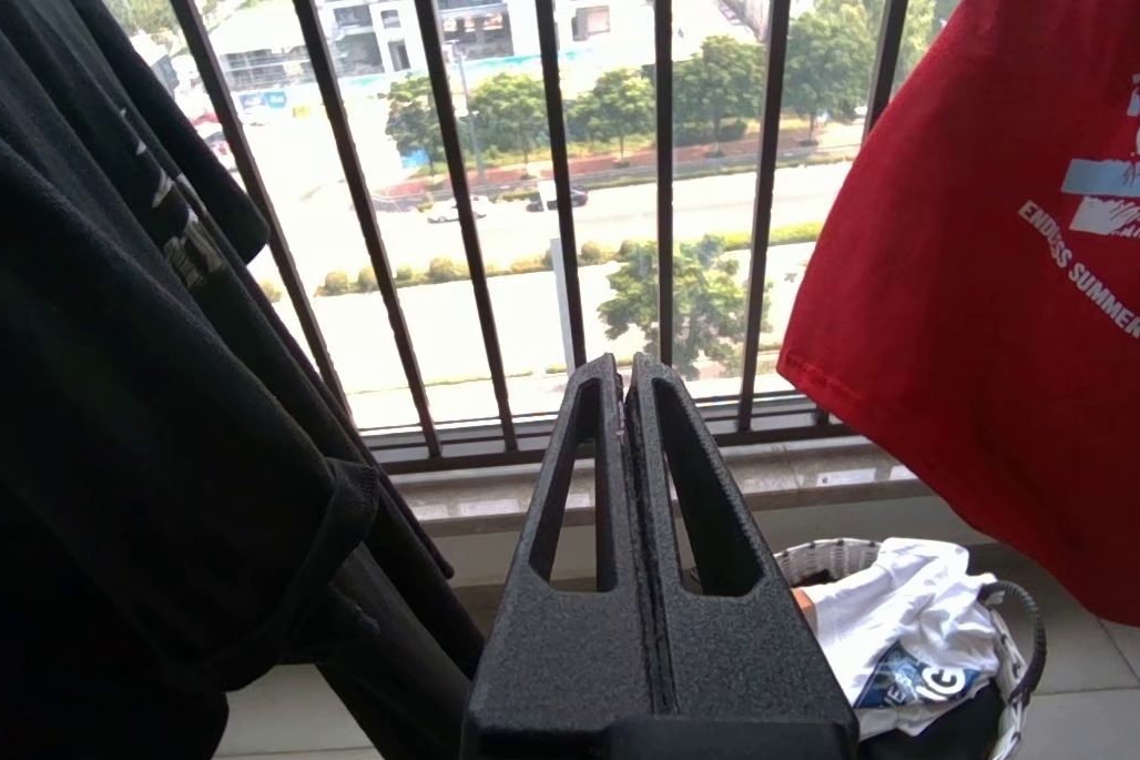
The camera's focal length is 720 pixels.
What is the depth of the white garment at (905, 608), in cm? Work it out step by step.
True size: about 21.3 cm
Edge pixels: (879, 548), (949, 709)
Size in pixels = sqrt((949 - 879)^2 + (709 - 548)^2) = 176 px
Depth = focal length * true size / size in pixels = 720 * 21.3 / 176 = 87.1 cm
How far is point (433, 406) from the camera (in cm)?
122.9
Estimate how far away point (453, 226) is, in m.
1.01
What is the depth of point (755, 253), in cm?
101.3
